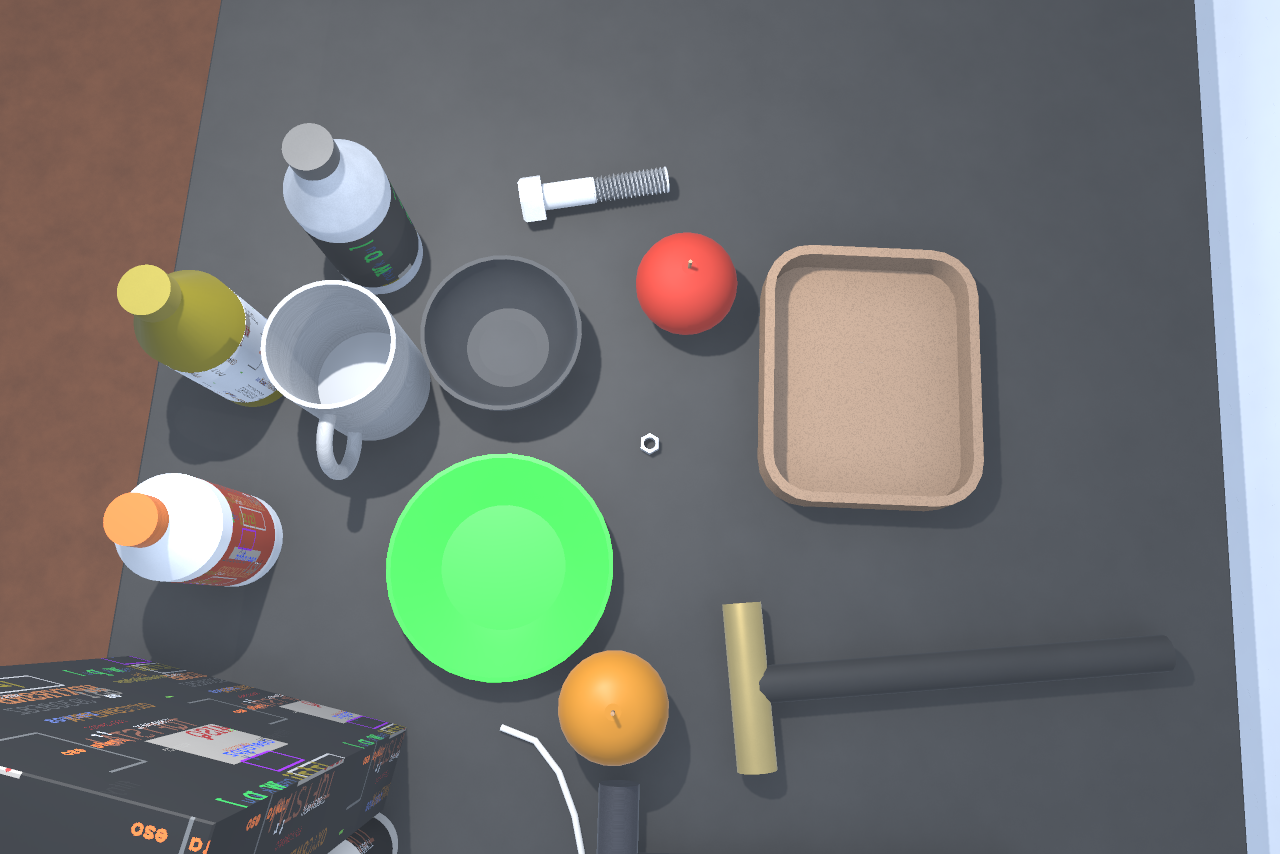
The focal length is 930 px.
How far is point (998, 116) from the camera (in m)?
0.733
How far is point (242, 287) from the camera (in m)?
0.696
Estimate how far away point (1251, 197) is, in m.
0.729
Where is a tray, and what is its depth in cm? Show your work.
Position in the image: (869, 379)
Opposite edges: (869, 508), (873, 248)
Apparent size = sqrt((873 - 869)**2 + (508 - 248)**2) = 260 px
True size ~ 19.0 cm
Distance = focal length * true size / apparent size = 930 * 19.0 / 260 = 68.0 cm
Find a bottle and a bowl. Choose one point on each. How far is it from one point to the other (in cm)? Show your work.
Bottle: pixel (350, 209), depth ~ 57.7 cm
Bowl: pixel (501, 333), depth ~ 68.7 cm
Difference across the image ~ 10.1 cm
Depth difference = 68.7 - 57.7 = 11.0 cm
Straight-line distance = sqrt(difference across the image**2 + depth difference**2) = sqrt(10.1**2 + 11.0**2) = 14.9 cm
